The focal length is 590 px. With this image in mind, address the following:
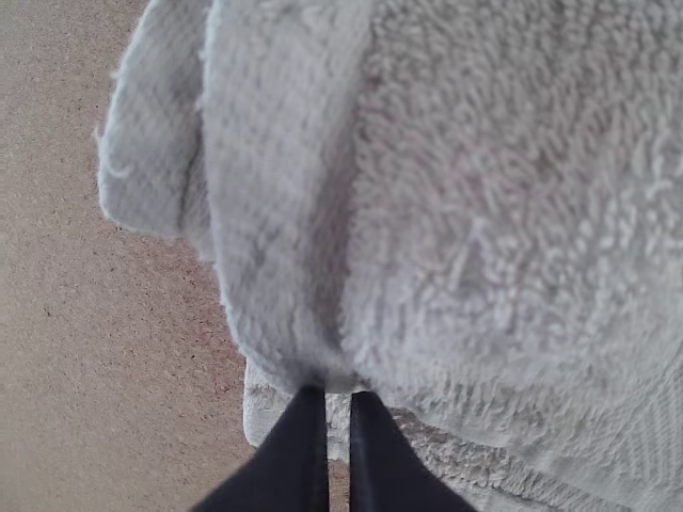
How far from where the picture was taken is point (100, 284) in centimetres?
15.2

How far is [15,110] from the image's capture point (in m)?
0.160

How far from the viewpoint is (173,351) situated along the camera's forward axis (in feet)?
0.474

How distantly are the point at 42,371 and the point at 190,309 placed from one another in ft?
0.259

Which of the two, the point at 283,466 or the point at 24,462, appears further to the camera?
the point at 24,462

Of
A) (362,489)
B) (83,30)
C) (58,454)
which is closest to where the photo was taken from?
(362,489)

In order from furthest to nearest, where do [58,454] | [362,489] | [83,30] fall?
[58,454]
[83,30]
[362,489]

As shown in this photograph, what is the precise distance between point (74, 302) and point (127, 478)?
5.8 centimetres

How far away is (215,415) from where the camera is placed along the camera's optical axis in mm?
143

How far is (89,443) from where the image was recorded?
16.9 cm

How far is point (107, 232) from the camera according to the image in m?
0.148

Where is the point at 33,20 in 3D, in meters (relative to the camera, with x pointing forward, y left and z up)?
(0.151, 0.106, 0.084)

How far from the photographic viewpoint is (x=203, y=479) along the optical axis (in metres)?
0.150

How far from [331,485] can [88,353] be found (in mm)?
83

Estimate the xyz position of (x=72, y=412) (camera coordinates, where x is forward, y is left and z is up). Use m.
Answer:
(0.170, 0.092, -0.048)

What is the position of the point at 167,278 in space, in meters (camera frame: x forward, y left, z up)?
(0.141, 0.045, -0.002)

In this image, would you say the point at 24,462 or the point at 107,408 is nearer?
the point at 107,408

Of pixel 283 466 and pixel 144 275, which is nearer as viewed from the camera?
pixel 283 466

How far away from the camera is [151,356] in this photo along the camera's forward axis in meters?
0.148

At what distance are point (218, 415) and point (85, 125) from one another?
0.289 feet

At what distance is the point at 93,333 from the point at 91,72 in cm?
7.6

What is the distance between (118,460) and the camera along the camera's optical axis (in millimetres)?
164

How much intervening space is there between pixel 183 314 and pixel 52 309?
0.058 metres
